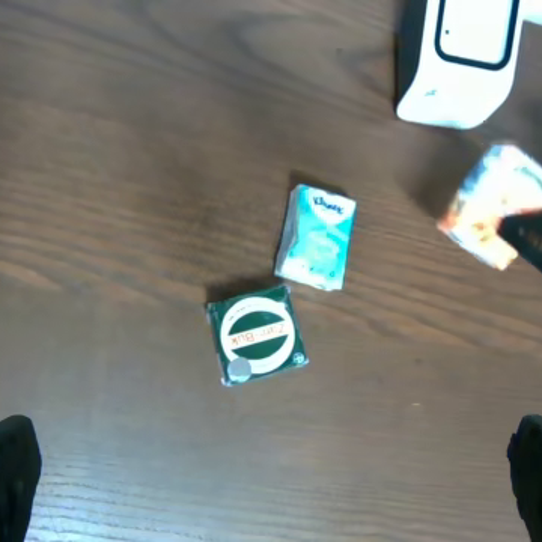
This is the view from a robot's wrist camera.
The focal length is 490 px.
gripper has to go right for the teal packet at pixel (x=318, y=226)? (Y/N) Y
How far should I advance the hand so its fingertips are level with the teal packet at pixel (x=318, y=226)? ~28.7 cm
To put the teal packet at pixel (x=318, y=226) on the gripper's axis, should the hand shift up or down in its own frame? down
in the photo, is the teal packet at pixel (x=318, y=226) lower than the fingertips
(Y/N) N
